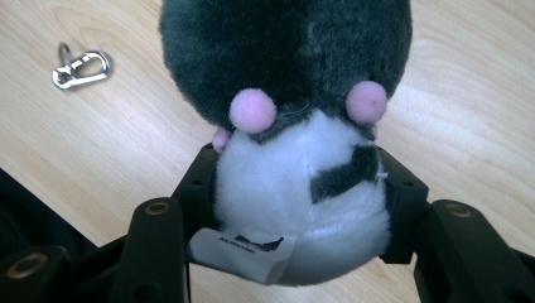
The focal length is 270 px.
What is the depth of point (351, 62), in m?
0.07
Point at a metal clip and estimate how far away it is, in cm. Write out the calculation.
Position in the image: (66, 78)
Edge pixels: (63, 66), (105, 77)
Apparent size = sqrt((105 - 63)^2 + (77 - 66)^2) = 43 px
Real size: about 3.5 cm
Distance from the camera = focal length * real size / apparent size = 270 * 3.5 / 43 = 22.0 cm
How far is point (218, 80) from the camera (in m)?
0.07
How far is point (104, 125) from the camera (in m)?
0.23
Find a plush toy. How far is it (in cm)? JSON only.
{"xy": [287, 67], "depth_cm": 6.5}
